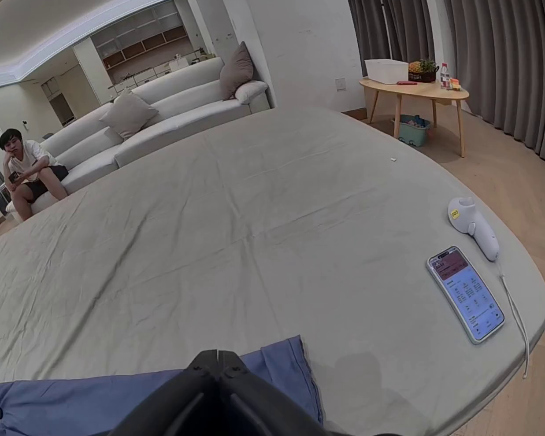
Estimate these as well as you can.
How far is the spot at x=86, y=161 from where the picture was taken? 1978mm.
From where the camera stands, is the spot at x=286, y=132 or the spot at x=194, y=274 closer? The spot at x=194, y=274.
Need depth of the spot at x=50, y=365 from the camera. 271mm.
What distance is the spot at x=31, y=144 from the camera at? 1445mm.
